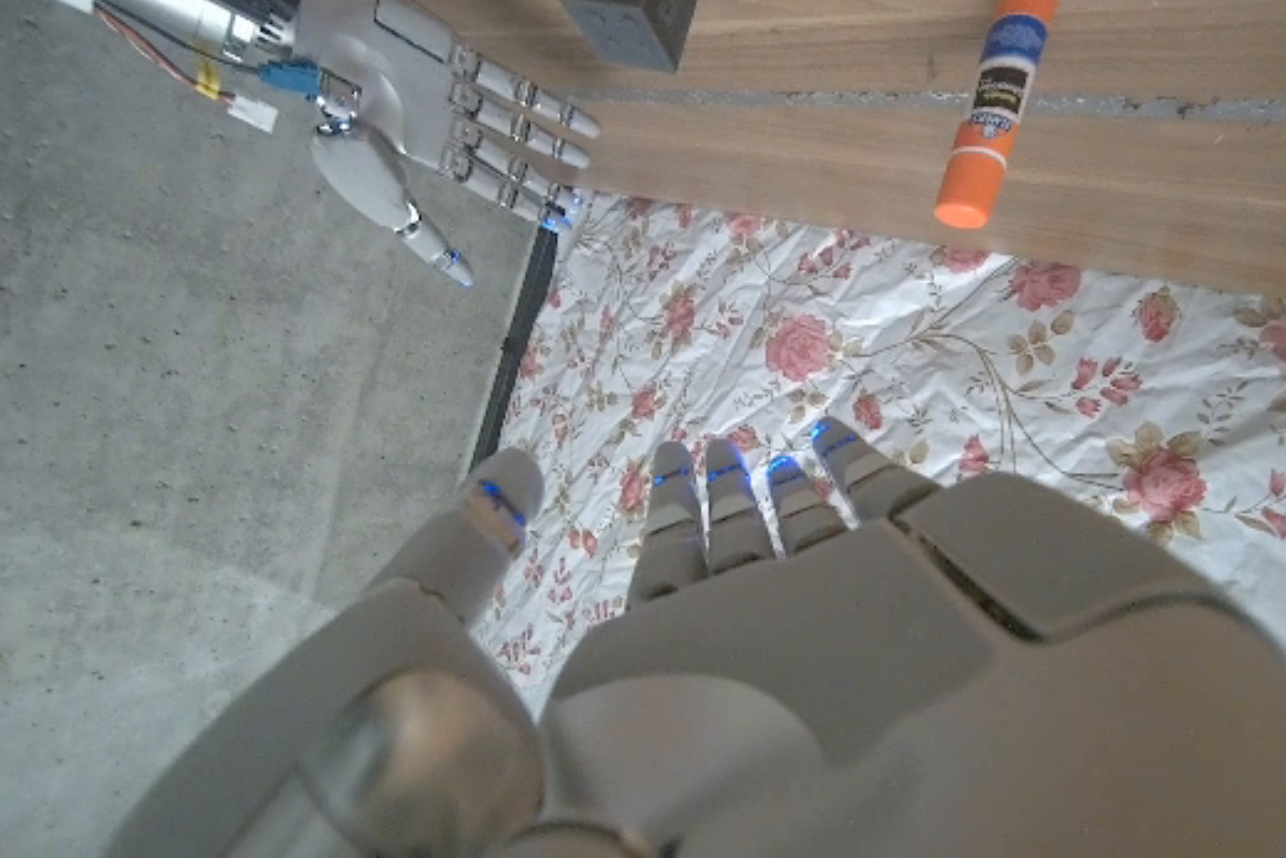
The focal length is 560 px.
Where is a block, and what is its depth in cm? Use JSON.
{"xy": [628, 6], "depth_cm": 30.1}
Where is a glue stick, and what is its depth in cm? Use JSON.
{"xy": [994, 97], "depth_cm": 26.4}
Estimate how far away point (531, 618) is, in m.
0.902
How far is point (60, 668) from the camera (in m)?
0.684
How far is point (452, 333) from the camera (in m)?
0.957
